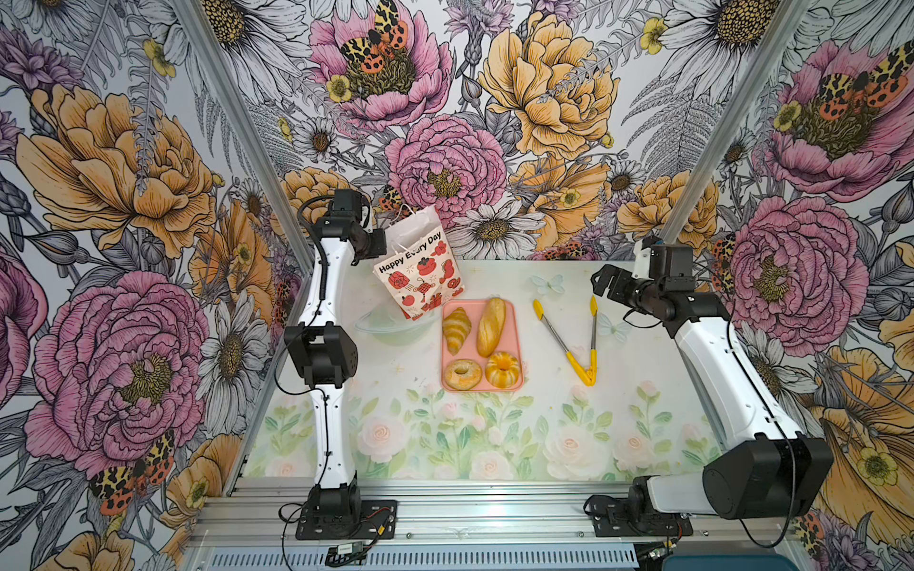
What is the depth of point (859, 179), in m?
0.618
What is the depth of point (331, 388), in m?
0.637
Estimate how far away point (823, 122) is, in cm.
68.2
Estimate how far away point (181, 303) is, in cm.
71.5
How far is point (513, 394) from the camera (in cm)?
93.8
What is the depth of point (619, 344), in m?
1.041
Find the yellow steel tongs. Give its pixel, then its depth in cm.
(590, 376), 94.5 cm
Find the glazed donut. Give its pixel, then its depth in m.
(460, 374), 0.934 m
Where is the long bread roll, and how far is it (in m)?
(493, 316), 1.043 m
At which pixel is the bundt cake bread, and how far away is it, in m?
(502, 369), 0.944 m
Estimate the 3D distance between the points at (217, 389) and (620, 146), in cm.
115.8
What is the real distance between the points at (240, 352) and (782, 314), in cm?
125.0
